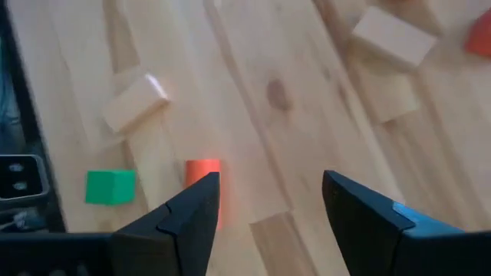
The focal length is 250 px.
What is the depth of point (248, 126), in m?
0.23
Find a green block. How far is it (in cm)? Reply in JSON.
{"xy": [110, 183], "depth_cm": 22.2}
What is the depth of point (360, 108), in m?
0.22
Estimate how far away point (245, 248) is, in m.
0.23
